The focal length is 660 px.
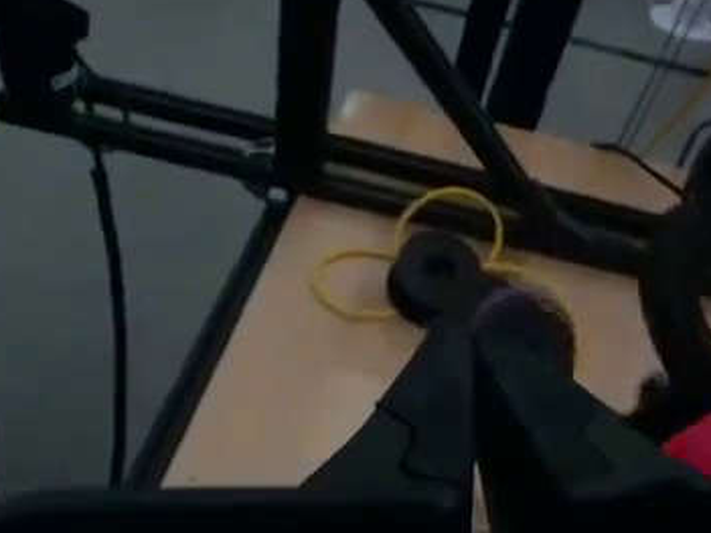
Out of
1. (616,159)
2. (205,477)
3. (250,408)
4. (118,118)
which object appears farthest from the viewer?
(616,159)

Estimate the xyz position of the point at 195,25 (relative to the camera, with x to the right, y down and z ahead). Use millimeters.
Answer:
(-512, -777, 2121)

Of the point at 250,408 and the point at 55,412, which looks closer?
the point at 250,408

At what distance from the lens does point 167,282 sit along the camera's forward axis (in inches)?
56.09

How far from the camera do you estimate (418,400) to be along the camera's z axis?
0.248 feet

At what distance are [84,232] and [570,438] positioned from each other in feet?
5.13

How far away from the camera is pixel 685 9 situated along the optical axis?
246.0cm

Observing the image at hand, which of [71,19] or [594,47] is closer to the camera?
[71,19]

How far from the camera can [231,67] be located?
198.3 centimetres

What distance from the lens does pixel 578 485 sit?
0.186ft

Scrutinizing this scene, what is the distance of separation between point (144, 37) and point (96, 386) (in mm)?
1228

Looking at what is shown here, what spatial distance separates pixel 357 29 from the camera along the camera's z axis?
6.963ft

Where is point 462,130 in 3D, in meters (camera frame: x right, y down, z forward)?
(0.083, -0.104, 0.496)

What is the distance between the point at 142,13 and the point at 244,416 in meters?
2.02

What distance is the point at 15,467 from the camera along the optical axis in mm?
1141

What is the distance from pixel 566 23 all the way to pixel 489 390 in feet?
2.74

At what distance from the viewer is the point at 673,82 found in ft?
7.37

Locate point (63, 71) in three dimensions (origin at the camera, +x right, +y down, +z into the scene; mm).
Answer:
(-252, -169, 580)

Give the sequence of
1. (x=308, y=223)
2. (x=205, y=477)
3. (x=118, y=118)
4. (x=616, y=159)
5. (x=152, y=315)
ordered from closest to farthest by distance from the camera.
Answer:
(x=205, y=477), (x=308, y=223), (x=118, y=118), (x=616, y=159), (x=152, y=315)

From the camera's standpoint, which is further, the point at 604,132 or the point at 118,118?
the point at 604,132

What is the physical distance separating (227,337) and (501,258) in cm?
23.4

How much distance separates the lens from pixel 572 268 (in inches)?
21.88

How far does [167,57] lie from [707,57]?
1.94 meters
